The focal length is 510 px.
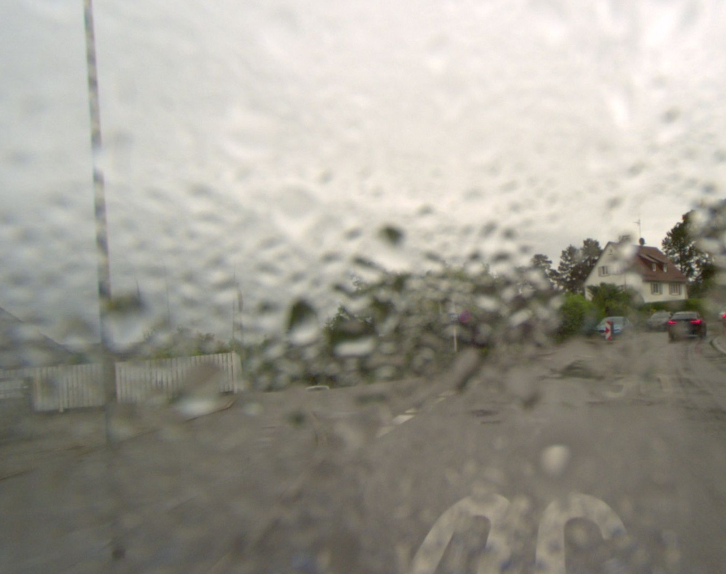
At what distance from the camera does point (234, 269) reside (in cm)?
1500

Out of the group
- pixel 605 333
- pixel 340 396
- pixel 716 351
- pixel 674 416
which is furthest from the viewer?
pixel 605 333

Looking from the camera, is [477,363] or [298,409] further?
[477,363]

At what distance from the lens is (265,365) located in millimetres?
27799

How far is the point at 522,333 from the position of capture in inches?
945

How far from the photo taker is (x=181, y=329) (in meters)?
17.0

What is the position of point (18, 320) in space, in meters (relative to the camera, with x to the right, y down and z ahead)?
(-11.88, 1.38, 21.85)

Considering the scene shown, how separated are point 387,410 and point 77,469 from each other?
4978 millimetres

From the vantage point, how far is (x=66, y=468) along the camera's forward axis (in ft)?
24.7

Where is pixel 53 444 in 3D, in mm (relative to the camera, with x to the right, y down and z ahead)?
(-5079, 2762, 10081)

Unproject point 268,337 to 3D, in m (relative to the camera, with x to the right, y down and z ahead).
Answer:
(-4.89, 3.01, 31.22)

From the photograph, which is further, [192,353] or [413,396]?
[192,353]

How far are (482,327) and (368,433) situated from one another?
45.1ft

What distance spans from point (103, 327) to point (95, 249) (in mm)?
1043

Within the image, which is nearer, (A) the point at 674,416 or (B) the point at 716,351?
(A) the point at 674,416

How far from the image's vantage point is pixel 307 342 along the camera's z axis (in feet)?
260

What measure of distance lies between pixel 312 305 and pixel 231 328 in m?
65.7

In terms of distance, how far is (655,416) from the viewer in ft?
24.7

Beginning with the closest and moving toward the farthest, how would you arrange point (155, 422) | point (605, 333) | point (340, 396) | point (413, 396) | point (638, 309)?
1. point (155, 422)
2. point (413, 396)
3. point (340, 396)
4. point (605, 333)
5. point (638, 309)

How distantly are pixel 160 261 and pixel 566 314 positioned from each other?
75.8ft

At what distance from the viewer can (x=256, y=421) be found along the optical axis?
10.0m

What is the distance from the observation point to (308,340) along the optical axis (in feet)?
265

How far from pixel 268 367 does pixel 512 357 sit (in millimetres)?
12845
